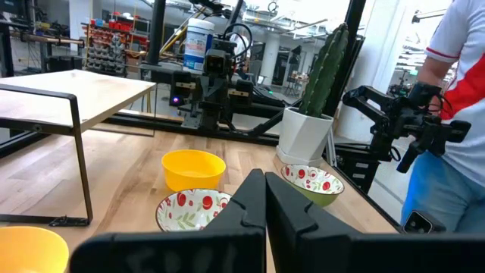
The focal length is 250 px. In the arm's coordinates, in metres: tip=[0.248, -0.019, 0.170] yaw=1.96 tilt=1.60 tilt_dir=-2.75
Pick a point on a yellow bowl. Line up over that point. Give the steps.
Yellow bowl: pixel (194, 167)
Where the gripper would land: below the image
Gap right in the image ≈ -0.086 m
Gap up in the image ≈ 0.379 m
Image right, in the arm's axes = (cos(yaw), sin(yaw)) = (cos(1.96), sin(1.96)) = (-0.379, 0.925)
Image up, in the arm's axes = (-sin(yaw), cos(yaw)) = (-0.925, -0.379)
Move = gap right × image right + gap up × image up = -0.086 × (-0.379, 0.925) + 0.379 × (-0.925, -0.379) = (-0.318, -0.223) m
Target = tip + move = (0.248, -0.019) + (-0.318, -0.223) = (-0.070, -0.242) m
Length of the move = √((-0.318)² + (-0.223)²) = 0.388 m
Lined up before moving (within 0.02 m)? 0.388 ≥ 0.02, so no
